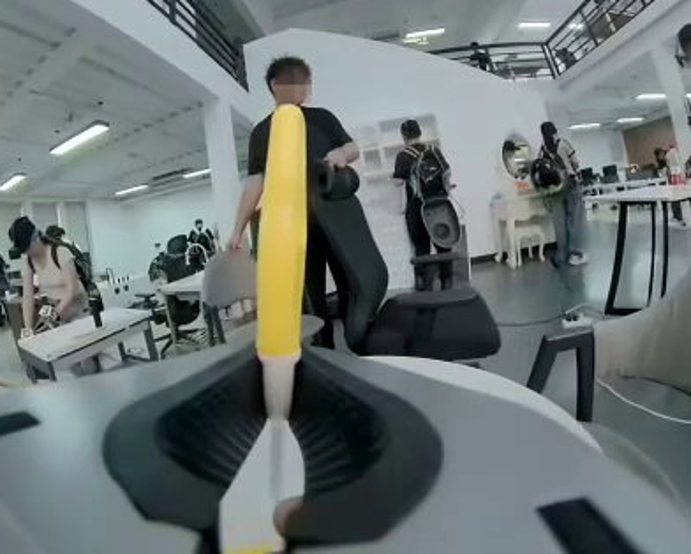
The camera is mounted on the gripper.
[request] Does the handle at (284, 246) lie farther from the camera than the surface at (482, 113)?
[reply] no
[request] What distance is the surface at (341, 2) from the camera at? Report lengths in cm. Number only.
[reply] 379.8
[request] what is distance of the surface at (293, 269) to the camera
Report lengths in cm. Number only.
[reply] 7.6
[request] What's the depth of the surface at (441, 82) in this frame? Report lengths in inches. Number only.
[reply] 105.7
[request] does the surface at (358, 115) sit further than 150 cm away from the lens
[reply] yes
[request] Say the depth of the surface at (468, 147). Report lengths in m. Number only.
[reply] 2.857
